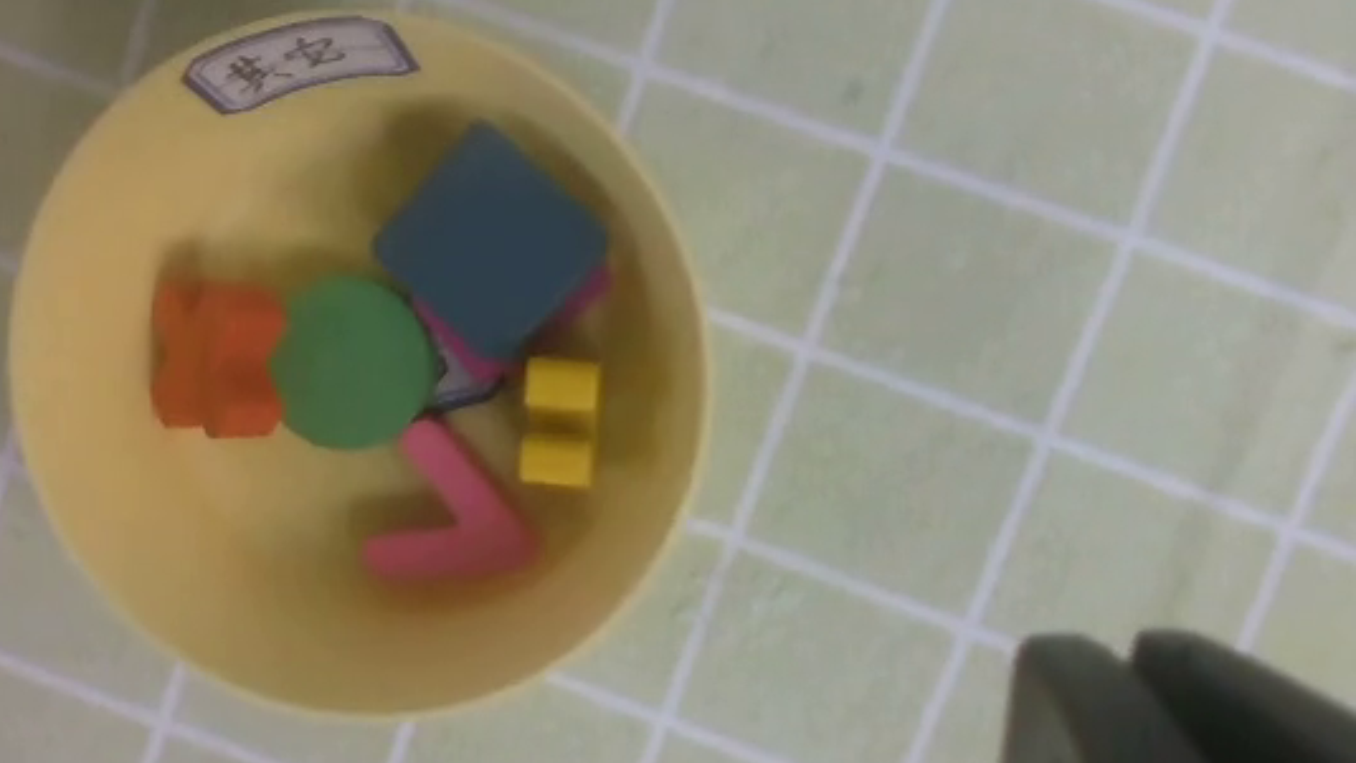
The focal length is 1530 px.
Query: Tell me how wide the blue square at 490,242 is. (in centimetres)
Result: approx. 3.4 centimetres
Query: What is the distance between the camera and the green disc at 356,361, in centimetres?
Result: approx. 29.7 centimetres
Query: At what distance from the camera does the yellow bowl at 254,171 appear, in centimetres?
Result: approx. 30.6 centimetres
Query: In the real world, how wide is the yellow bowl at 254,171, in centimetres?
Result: approx. 12.3 centimetres
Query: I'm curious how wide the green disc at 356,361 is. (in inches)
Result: approx. 1.2 inches
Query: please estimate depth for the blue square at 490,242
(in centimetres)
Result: approx. 28.1 centimetres
